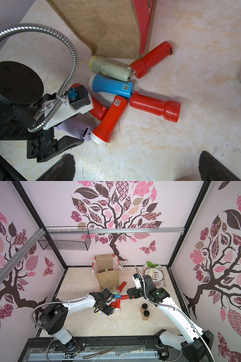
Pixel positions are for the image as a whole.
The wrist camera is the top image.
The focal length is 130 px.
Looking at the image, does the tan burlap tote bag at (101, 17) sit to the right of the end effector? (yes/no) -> no
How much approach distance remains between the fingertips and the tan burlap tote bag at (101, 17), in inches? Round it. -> 10 in
